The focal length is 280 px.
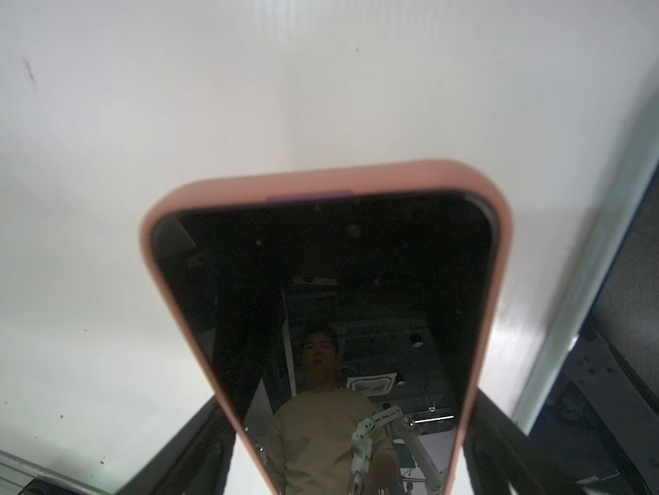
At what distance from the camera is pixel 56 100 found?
5.27 inches

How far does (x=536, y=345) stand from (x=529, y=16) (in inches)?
4.33

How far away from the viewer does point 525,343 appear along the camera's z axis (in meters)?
0.112

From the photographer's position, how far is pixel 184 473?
0.222ft

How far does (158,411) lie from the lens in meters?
0.204

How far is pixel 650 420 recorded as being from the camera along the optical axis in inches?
4.00

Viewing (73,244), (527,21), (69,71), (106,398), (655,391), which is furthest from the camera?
(106,398)

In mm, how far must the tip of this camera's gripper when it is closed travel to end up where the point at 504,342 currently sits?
72

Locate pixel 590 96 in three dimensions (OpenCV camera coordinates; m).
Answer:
(0.078, -0.042, 0.078)

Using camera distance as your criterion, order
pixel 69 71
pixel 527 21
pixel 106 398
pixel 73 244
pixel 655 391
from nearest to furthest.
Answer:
pixel 527 21 → pixel 655 391 → pixel 69 71 → pixel 73 244 → pixel 106 398

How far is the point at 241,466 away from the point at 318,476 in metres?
0.145

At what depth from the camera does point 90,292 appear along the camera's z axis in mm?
177

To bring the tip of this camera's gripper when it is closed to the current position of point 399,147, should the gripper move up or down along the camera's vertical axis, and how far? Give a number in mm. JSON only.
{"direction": "up", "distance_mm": 83}

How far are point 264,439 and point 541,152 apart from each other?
126 millimetres

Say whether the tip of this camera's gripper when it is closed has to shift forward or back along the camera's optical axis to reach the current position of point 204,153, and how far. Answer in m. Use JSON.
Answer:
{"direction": "forward", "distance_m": 0.027}

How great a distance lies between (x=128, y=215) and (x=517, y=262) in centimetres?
18.0

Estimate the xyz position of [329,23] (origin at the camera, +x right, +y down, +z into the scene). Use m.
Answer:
(0.000, -0.069, 0.091)

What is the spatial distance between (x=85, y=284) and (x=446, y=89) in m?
0.215

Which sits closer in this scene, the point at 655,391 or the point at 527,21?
the point at 527,21

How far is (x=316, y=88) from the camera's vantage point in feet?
0.326

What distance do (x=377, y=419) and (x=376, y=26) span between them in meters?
0.118

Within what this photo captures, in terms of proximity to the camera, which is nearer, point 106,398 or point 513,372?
point 513,372

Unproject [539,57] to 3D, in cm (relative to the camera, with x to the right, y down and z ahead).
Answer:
(6.3, -5.3, 7.8)

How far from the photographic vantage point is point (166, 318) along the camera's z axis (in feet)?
0.548

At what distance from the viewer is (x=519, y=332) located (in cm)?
11.1

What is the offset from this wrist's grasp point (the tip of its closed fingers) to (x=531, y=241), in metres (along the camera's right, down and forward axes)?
(0.068, -0.052, 0.002)

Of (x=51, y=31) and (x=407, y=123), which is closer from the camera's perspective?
(x=407, y=123)
